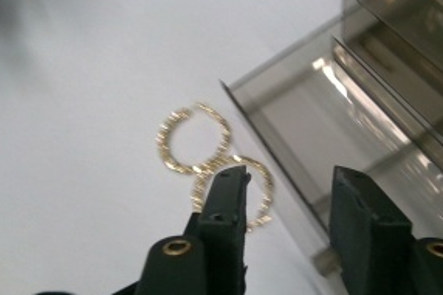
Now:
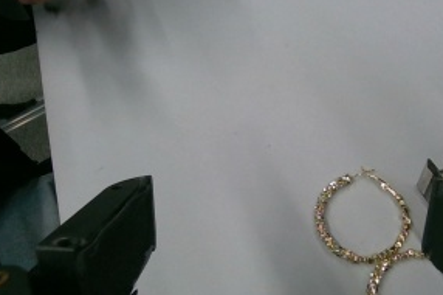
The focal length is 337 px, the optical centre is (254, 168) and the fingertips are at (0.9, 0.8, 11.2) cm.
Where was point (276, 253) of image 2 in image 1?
[130, 177]
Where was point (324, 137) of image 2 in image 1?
[170, 83]
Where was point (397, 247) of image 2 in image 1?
[218, 155]
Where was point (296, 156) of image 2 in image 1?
[148, 100]
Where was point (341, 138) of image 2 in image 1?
[183, 82]
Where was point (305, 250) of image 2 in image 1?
[152, 171]
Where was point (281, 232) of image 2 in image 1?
[134, 160]
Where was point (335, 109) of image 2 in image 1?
[179, 60]
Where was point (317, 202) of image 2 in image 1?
[162, 133]
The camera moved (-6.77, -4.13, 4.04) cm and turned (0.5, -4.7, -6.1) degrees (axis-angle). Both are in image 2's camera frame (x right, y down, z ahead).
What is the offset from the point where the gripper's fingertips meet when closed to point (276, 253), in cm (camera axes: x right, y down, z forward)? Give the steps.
Same point in image 1: (130, 177)
Lens distortion: small
Corrected for the turn = (130, 177) rotated by (-0.5, 4.7, 6.1) degrees = (160, 168)
Parallax in x = 160 − 276 = -116 px
Pixels from centre = 160 − 254 = -94 px
Depth = (focal length × move right − pixels from centre × move ahead) / parallax = (337 × (-6.77) − (-94) × 4.04) / (-116) = (-2281.49 − (-379.76)) / (-116) = -1901.73 / (-116) = 16.4 cm
Right of the camera = (x − centre x) × depth / focal length = (276 − 254) × 16.4 / 337 = 1.1 cm
Down from the camera = (y − centre y) × depth / focal length = (253 − 168) × 16.4 / 337 = 4.1 cm
Offset = (right, down, depth) − fingertips = (1.1, 4.1, 16.4) − (0.9, 0.8, 11.2) = (0.2, 3.3, 5.2) cm
Between the fingers? no
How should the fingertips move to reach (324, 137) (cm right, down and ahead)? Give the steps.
Same point in image 1: (170, 83)
Lens distortion: small
Corrected for the turn = (170, 83) rotated by (-0.5, 4.7, 6.1) degrees = (208, 81)
Parallax in x = 208 − 324 = -116 px
Pixels from centre = 208 − 254 = -46 px
Depth = (focal length × move right − pixels from centre × move ahead) / parallax = (337 × (-6.77) − (-46) × 4.04) / (-116) = (-2281.49 − (-185.84)) / (-116) = -2095.65 / (-116) = 18.1 cm
Right of the camera = (x − centre x) × depth / focal length = (324 − 254) × 18.1 / 337 = 3.8 cm
Down from the camera = (y − centre y) × depth / focal length = (137 − 168) × 18.1 / 337 = -1.7 cm
Offset = (right, down, depth) − fingertips = (3.8, -1.7, 18.1) − (0.9, 0.8, 11.2) = (2.9, -2.5, 6.9) cm
Between the fingers? no
